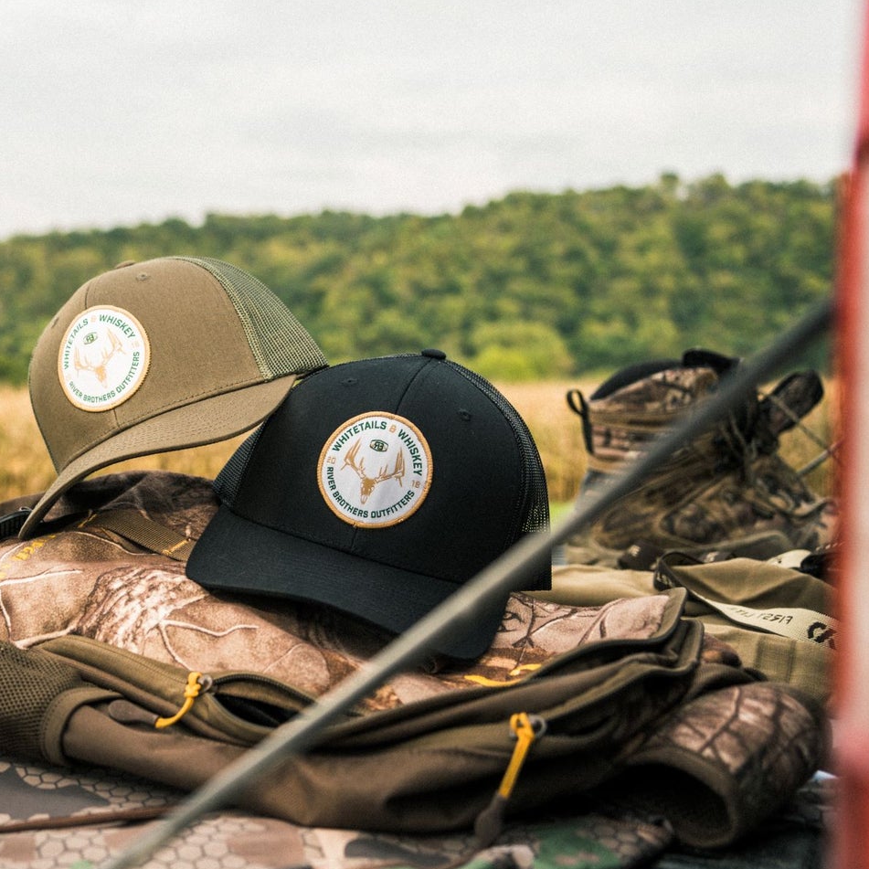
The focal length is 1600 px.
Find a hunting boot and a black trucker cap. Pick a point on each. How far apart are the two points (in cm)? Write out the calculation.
Hunting boot: pixel (700, 474), depth: about 134.9 cm
Black trucker cap: pixel (378, 496), depth: about 81.8 cm
Gap across the image: about 32.3 cm
Depth gap = 134.9 - 81.8 = 53.1 cm
Distance = sqrt(gap across the image^2 + depth gap^2) = sqrt(32.3^2 + 53.1^2) = 62.2 cm
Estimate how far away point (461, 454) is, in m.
0.82
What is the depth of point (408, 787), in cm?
65.7
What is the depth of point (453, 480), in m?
0.82
